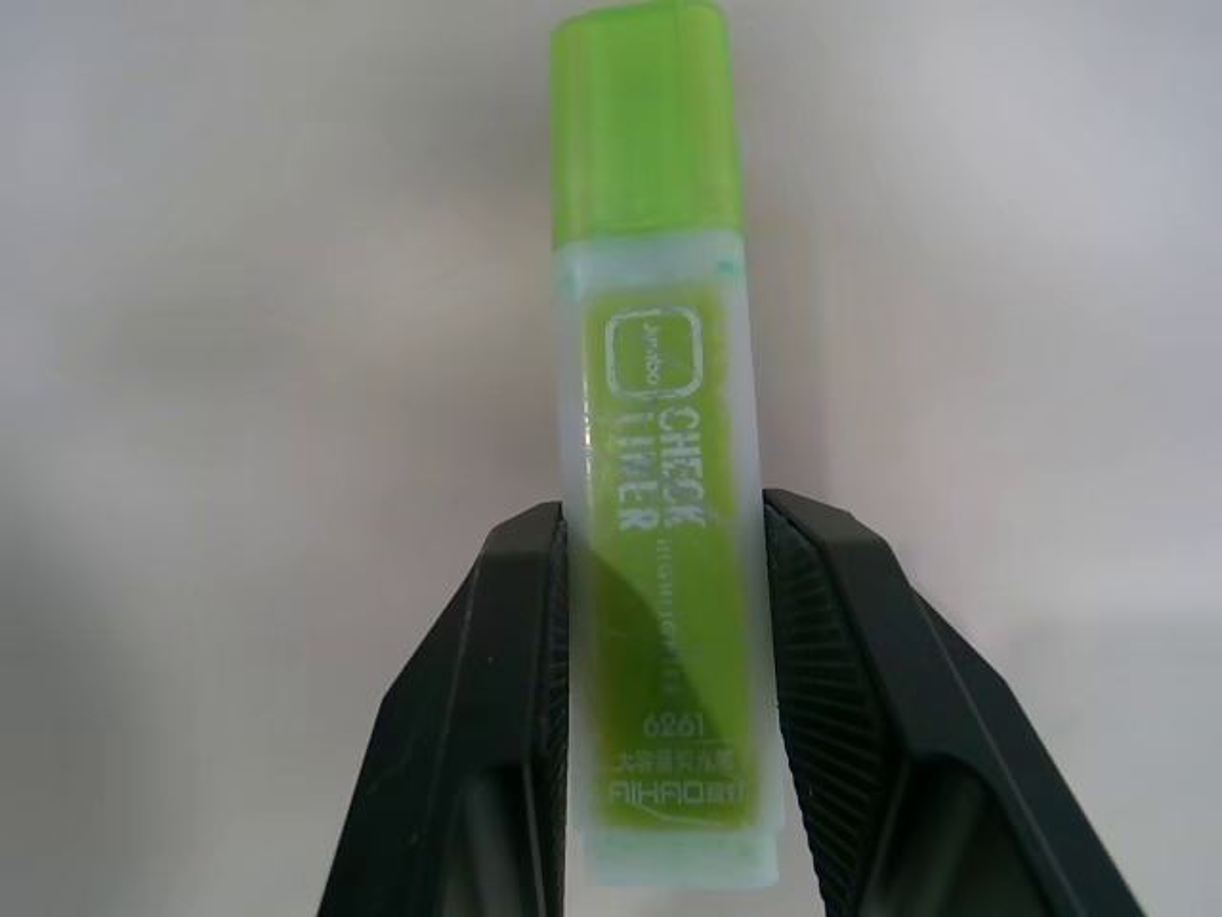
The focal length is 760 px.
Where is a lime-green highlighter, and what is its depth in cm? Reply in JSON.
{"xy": [676, 740], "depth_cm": 8.2}
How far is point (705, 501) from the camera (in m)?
0.08
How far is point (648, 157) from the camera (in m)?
0.09
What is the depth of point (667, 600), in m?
0.08
